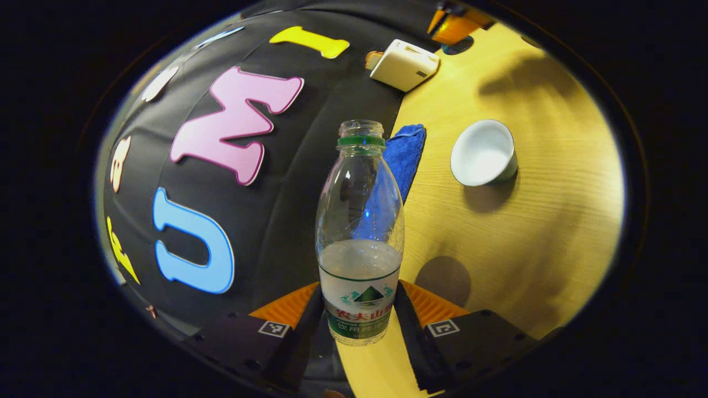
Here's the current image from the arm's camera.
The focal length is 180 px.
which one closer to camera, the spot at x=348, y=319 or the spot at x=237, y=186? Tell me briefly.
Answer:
Closer: the spot at x=348, y=319
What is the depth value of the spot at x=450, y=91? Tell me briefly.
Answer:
About 304 mm from the camera.
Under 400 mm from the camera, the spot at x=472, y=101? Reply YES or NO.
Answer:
YES
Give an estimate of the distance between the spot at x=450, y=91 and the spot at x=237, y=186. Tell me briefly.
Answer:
Around 585 mm.
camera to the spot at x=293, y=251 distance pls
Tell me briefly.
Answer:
Depth: 458 mm.
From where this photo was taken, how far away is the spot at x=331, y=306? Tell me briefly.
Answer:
Roughly 107 mm from the viewpoint.
